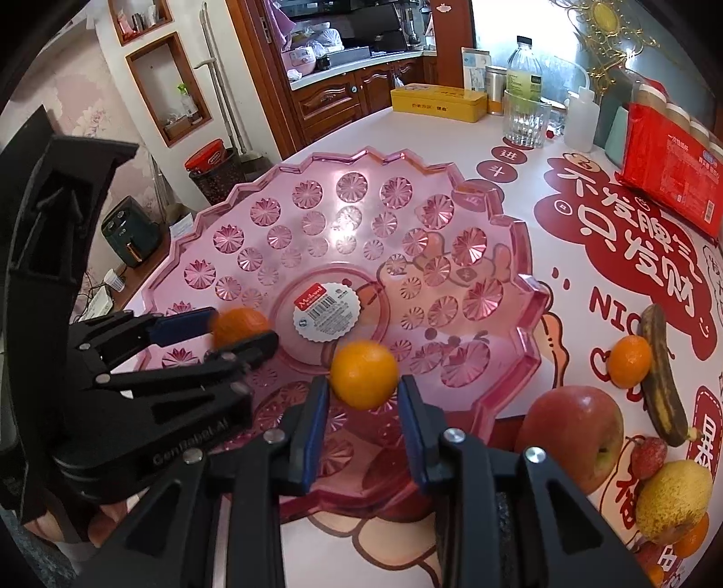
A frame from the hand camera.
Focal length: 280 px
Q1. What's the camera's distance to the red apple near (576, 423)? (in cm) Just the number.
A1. 9.4

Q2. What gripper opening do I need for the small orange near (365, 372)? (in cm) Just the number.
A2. 2.9

